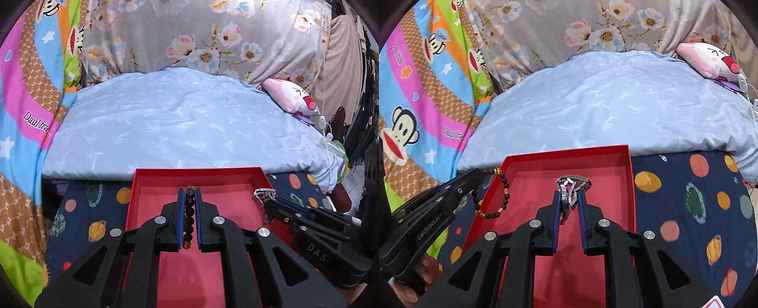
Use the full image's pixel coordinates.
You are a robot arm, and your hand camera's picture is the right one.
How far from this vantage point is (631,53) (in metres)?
0.667

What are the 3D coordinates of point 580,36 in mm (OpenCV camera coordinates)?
(68, -753, 661)

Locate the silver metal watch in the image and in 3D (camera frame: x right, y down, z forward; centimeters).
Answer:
(573, 184), at (0.4, 2.3, 13.5)

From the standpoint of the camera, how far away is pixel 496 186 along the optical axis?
0.256 metres

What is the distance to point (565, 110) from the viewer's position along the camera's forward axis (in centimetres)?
38.7

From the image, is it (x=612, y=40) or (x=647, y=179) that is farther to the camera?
(x=612, y=40)

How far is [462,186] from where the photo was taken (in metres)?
0.110

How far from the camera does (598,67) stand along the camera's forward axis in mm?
633

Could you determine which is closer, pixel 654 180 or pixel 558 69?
pixel 654 180

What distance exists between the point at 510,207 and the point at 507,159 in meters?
0.101

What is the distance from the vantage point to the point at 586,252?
0.066 metres

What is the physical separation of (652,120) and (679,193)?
0.161m

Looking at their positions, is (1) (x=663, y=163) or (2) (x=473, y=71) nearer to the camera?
(1) (x=663, y=163)

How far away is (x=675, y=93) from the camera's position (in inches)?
12.76

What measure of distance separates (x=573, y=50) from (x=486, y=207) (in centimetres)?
96.6

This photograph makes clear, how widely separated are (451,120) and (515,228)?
55.1 cm

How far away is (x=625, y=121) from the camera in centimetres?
28.5

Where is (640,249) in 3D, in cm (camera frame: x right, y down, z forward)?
(3.9, 4.9, 6.2)
